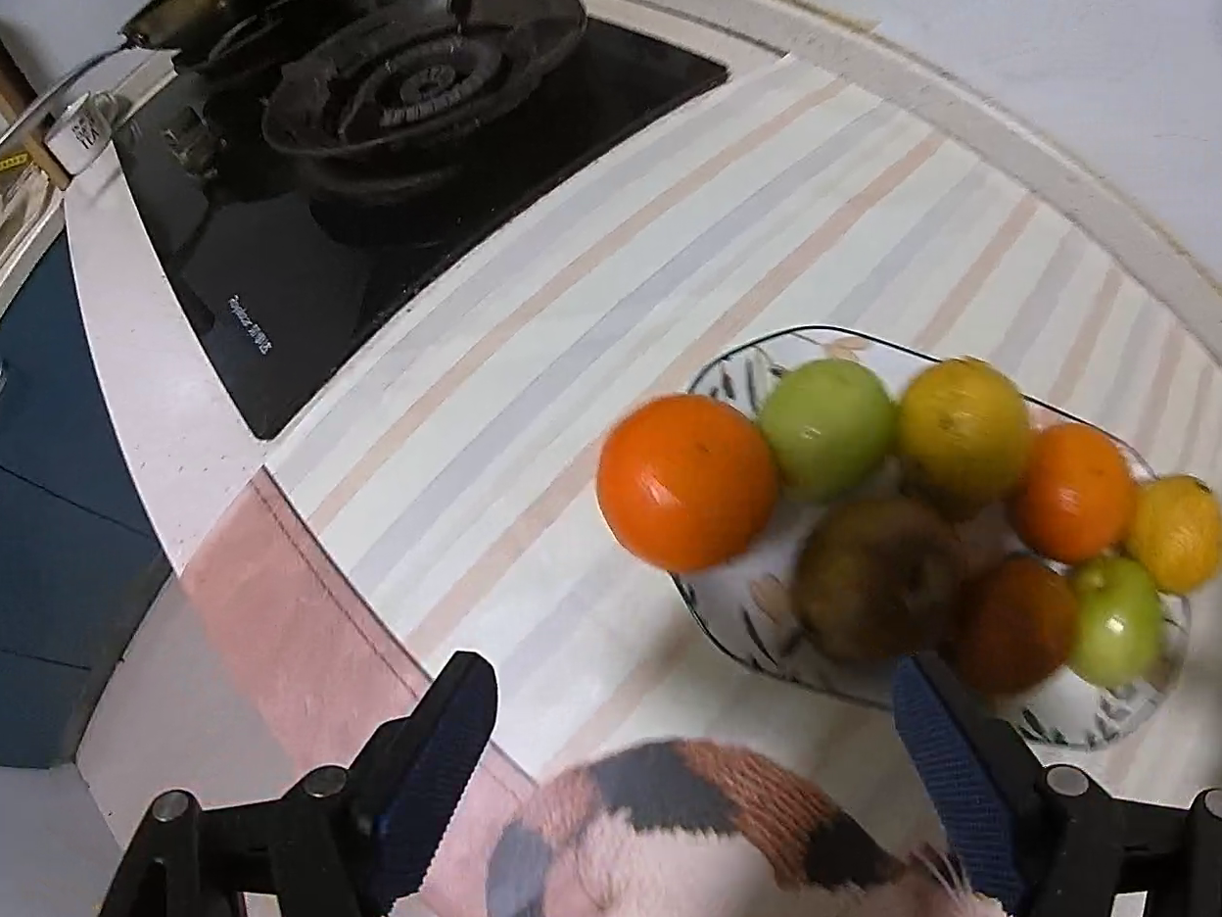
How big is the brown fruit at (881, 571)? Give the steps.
Actual size ≈ 6.3 cm
Opposite edges: (847, 663), (909, 498)
Size in the image = √((909 − 847)² + (663 − 498)²) = 176 px
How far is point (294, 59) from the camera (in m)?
0.40
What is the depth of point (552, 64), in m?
0.30
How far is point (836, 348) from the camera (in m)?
0.27
